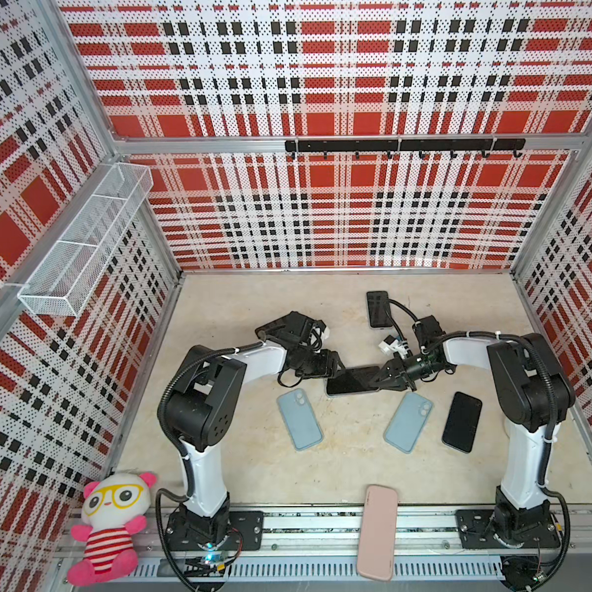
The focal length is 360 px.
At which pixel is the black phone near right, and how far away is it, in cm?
(462, 422), 89.8 cm
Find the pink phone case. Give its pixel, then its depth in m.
(378, 534), 0.729 m
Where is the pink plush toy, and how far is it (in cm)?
(114, 506), 71.9 cm
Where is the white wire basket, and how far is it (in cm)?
(62, 284), 69.4 cm
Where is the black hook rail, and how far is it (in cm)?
(355, 146), 88.3 cm
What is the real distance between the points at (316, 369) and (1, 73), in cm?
81.0
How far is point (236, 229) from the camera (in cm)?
115.8
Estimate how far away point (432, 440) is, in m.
0.875
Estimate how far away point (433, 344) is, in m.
0.789
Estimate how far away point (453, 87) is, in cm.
83.0
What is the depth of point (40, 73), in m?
0.712
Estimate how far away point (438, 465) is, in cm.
83.7
